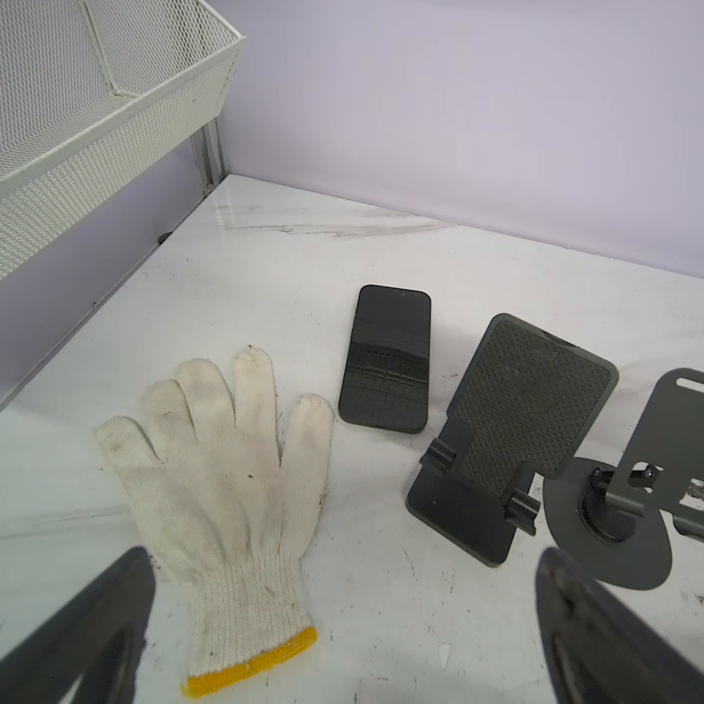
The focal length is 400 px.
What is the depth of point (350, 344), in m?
0.36
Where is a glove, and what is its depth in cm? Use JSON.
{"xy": [223, 504], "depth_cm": 26.2}
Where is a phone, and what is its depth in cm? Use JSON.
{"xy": [383, 397], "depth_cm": 32.8}
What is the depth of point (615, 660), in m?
0.07
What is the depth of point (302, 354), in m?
0.35
